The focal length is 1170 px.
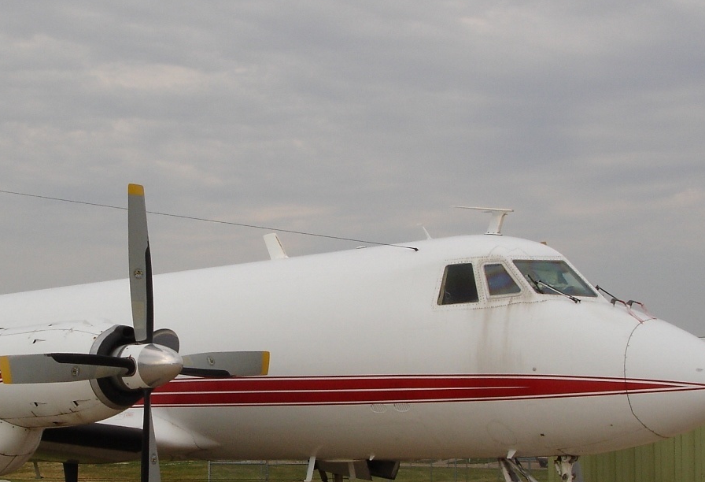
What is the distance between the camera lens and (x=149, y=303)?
12466 millimetres

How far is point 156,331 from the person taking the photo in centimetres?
1280

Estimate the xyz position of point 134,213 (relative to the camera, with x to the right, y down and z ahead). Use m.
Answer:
(-2.42, -0.31, 12.98)

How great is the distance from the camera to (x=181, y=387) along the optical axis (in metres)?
14.5

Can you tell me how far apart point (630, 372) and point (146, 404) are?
498 cm

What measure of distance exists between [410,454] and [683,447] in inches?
422

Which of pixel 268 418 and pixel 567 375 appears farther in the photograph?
pixel 268 418

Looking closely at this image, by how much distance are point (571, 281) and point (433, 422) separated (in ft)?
6.83

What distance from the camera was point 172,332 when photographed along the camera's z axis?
1287 cm

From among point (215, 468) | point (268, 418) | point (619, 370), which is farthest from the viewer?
point (215, 468)

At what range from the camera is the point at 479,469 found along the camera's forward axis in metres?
41.6

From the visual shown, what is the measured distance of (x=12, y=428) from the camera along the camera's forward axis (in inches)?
481

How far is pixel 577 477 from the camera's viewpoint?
12.3 m

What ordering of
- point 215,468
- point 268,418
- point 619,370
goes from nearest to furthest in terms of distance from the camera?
point 619,370, point 268,418, point 215,468

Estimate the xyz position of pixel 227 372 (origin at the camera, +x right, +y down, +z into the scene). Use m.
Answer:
(-1.47, 1.55, 13.79)

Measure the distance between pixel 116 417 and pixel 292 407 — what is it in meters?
2.65

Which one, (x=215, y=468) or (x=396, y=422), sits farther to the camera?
(x=215, y=468)

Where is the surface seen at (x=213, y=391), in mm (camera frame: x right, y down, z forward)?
(-1706, 1856, 14320)

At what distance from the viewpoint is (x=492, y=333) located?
12399mm

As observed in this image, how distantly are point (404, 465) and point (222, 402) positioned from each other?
29.3 metres

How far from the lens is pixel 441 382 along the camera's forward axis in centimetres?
1262

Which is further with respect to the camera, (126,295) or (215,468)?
(215,468)

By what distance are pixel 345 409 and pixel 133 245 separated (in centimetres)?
304
